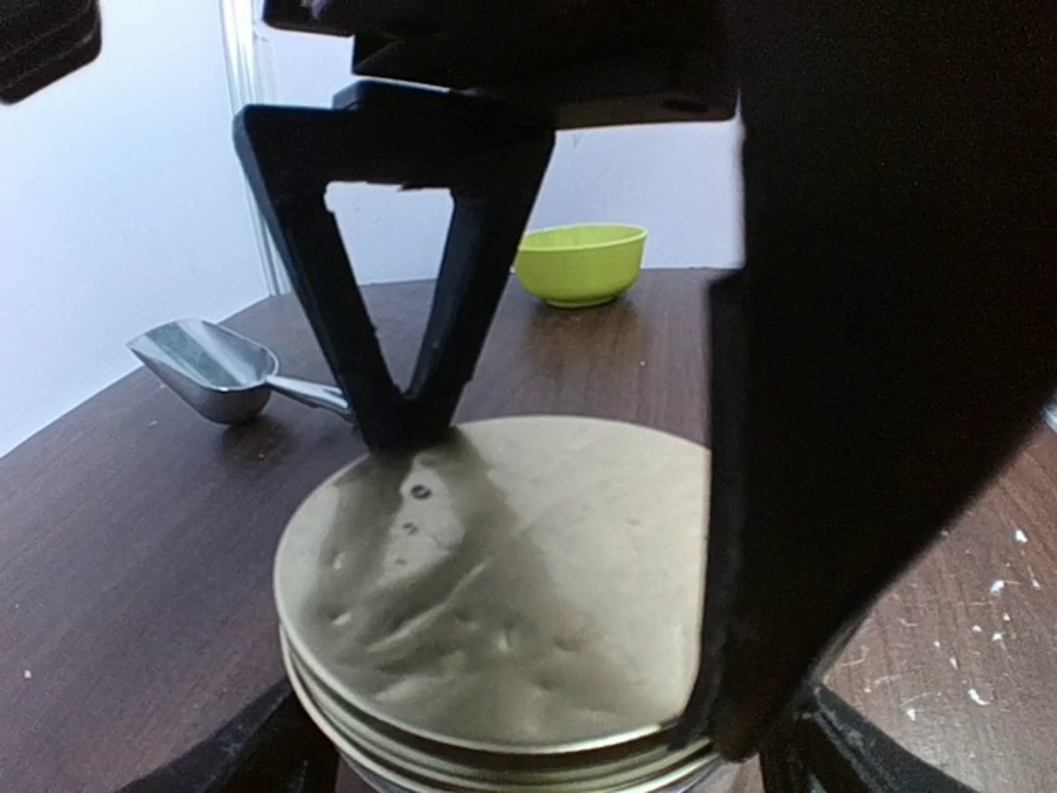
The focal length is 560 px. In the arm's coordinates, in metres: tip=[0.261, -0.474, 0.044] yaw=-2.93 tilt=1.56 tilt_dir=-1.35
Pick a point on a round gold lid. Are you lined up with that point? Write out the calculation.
Round gold lid: pixel (489, 587)
Going straight down, the gripper lands at: (549, 702)
Gap right in the picture ≈ -0.003 m
Gap up in the picture ≈ -0.006 m, ignoring height (the point only appears above the landing spot because of the viewpoint)
Picture right, in the arm's axes = (cos(yaw), sin(yaw)) = (cos(-2.93), sin(-2.93)) = (-0.978, -0.210)
Picture up, in the arm's axes = (-sin(yaw), cos(yaw)) = (0.210, -0.978)
Move = gap right × picture right + gap up × picture up = -0.003 × (-0.978, -0.210) + (-0.006) × (0.210, -0.978) = (0.002, 0.006) m
New position = tip + move = (0.261, -0.474) + (0.002, 0.006) = (0.263, -0.468) m
Length of the move = √(0.002² + 0.006²) = 0.006 m
Lined up (within 0.02 m)? 0.006 < 0.02, so yes
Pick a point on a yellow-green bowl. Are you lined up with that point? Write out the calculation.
Yellow-green bowl: pixel (570, 265)
Going straight down, the gripper lands at: (549, 702)
Gap right in the picture ≈ 0.016 m
Gap up in the picture ≈ 0.332 m
Picture right, in the arm's axes = (cos(yaw), sin(yaw)) = (cos(-2.93), sin(-2.93)) = (-0.978, -0.210)
Picture up, in the arm's axes = (-sin(yaw), cos(yaw)) = (0.210, -0.978)
Move = gap right × picture right + gap up × picture up = 0.016 × (-0.978, -0.210) + 0.332 × (0.210, -0.978) = (0.054, -0.328) m
New position = tip + move = (0.261, -0.474) + (0.054, -0.328) = (0.315, -0.802) m
Length of the move = √(0.054² + (-0.328)²) = 0.332 m
Lined up (within 0.02 m)? 0.332 ≥ 0.02, so no
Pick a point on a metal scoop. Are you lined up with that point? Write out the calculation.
Metal scoop: pixel (203, 362)
Going straight down, the gripper lands at: (549, 702)
Gap right in the picture ≈ -0.216 m
Gap up in the picture ≈ 0.224 m
Picture right, in the arm's axes = (cos(yaw), sin(yaw)) = (cos(-2.93), sin(-2.93)) = (-0.978, -0.210)
Picture up, in the arm's axes = (-sin(yaw), cos(yaw)) = (0.210, -0.978)
Move = gap right × picture right + gap up × picture up = -0.216 × (-0.978, -0.210) + 0.224 × (0.210, -0.978) = (0.258, -0.174) m
New position = tip + move = (0.261, -0.474) + (0.258, -0.174) = (0.519, -0.648) m
Length of the move = √(0.258² + (-0.174)²) = 0.311 m
Lined up (within 0.02 m)? 0.311 ≥ 0.02, so no
